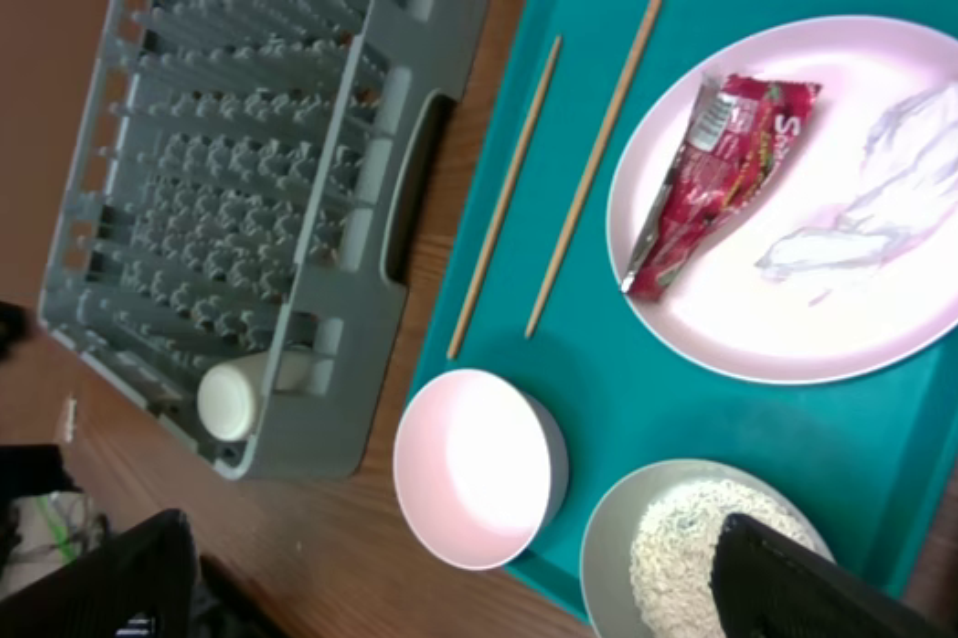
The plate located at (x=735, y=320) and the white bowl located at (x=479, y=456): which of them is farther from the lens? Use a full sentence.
In terms of distance to the camera, between the plate located at (x=735, y=320) and the white bowl located at (x=479, y=456) the larger belongs to the white bowl.
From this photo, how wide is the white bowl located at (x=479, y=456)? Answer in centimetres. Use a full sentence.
The width of the white bowl located at (x=479, y=456) is 11.2 centimetres.
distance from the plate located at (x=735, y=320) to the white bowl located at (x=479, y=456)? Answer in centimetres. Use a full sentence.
Measured in 3D, the distance from the plate located at (x=735, y=320) to the white bowl located at (x=479, y=456) is 17.5 centimetres.
